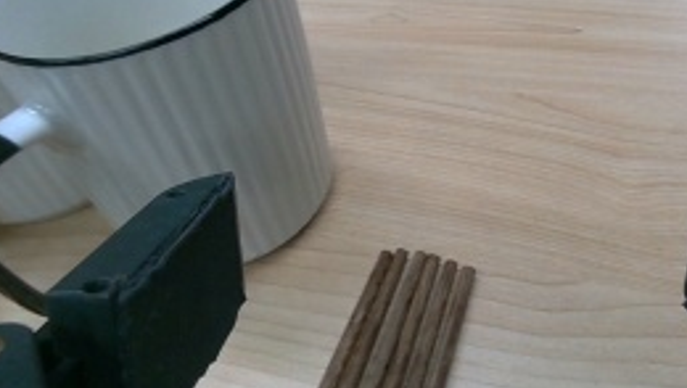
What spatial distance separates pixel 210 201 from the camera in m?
0.089

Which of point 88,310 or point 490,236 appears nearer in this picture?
point 88,310

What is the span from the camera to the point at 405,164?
0.770ft

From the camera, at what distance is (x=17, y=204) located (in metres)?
0.232

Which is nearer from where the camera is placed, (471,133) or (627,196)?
(627,196)

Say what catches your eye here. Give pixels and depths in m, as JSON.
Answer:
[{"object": "chopsticks", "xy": [389, 376], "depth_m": 0.173}]

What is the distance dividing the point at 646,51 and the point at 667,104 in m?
0.041

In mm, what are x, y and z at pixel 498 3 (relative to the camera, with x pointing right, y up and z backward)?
(86, 106, -306)

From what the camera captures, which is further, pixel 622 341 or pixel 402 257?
pixel 402 257

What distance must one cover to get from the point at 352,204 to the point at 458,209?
4.1 cm

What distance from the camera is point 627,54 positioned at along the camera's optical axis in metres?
0.259

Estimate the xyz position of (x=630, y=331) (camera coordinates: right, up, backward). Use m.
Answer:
(0.089, -0.043, -0.171)

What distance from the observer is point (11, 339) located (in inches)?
2.65

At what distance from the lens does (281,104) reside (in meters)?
0.177

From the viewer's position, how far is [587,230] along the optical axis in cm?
19.7

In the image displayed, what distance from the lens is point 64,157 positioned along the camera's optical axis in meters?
0.171

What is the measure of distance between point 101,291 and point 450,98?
212 mm

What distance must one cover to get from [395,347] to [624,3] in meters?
0.229
